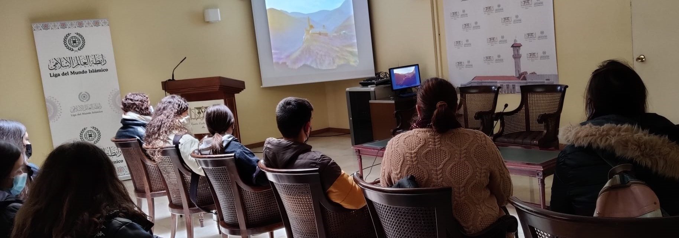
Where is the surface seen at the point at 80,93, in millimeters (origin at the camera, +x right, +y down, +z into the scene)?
(-2936, -284, 5844)

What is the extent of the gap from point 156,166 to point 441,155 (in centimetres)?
229

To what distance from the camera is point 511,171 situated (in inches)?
130

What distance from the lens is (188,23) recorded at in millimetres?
6766

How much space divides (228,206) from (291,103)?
80 centimetres

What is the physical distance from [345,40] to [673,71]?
13.2 feet

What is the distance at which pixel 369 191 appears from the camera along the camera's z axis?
186cm

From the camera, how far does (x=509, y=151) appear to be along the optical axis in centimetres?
373

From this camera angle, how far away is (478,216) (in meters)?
1.88

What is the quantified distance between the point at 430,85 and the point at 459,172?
0.36 metres

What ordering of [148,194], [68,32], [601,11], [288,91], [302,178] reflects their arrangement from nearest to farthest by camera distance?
1. [302,178]
2. [148,194]
3. [601,11]
4. [68,32]
5. [288,91]

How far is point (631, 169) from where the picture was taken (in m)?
1.49

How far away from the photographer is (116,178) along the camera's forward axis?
1544 mm

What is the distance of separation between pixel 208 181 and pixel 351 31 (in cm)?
471

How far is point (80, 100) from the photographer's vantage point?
5855 millimetres

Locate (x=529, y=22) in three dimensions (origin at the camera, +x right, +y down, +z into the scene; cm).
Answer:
(192, -98, 520)

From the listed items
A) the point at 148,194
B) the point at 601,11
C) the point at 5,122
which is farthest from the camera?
the point at 601,11

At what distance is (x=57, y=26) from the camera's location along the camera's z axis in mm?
5727

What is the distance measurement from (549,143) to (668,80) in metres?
1.16

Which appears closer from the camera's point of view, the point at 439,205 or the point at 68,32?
the point at 439,205

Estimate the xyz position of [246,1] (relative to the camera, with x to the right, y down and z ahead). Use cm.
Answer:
(-129, -163, 716)

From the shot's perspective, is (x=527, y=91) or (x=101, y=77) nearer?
(x=527, y=91)

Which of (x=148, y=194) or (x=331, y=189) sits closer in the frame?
(x=331, y=189)
